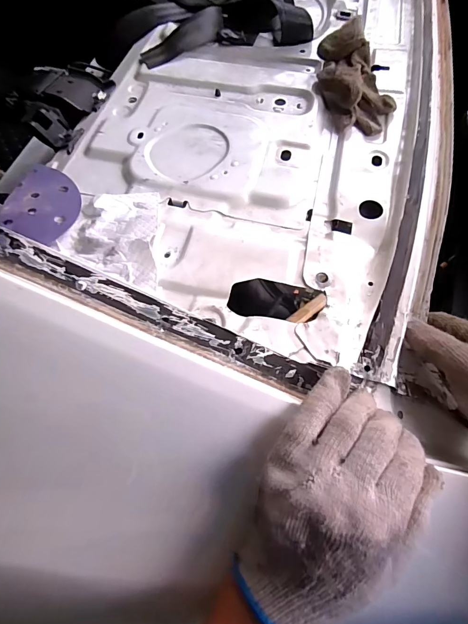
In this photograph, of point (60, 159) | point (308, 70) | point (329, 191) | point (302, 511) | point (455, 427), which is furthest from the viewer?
point (308, 70)

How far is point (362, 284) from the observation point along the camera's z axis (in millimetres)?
335

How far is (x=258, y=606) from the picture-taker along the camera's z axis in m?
0.24

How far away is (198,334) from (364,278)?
0.18 metres

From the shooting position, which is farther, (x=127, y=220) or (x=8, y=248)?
(x=127, y=220)

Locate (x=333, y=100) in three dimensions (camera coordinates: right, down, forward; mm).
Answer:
(125, -265, 429)

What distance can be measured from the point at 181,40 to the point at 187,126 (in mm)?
169

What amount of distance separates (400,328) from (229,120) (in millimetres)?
307

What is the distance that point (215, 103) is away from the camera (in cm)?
44.2

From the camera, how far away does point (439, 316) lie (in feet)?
1.10

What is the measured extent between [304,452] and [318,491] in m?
0.03

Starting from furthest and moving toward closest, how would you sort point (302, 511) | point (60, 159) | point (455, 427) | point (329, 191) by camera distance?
1. point (60, 159)
2. point (329, 191)
3. point (455, 427)
4. point (302, 511)

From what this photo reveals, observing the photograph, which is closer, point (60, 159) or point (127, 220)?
point (127, 220)

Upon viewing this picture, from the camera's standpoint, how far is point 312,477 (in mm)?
228

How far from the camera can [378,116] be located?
42.0 centimetres

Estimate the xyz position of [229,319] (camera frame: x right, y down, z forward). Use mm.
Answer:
(-4, 5, 314)

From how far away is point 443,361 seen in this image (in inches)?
11.46

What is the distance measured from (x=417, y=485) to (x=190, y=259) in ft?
0.81

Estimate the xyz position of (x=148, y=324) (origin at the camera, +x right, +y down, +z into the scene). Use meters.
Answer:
(-0.057, 0.007, 0.253)

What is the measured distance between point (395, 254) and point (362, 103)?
216 mm

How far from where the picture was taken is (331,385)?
0.852ft

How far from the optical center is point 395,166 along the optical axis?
15.21 inches

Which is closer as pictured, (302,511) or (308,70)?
(302,511)
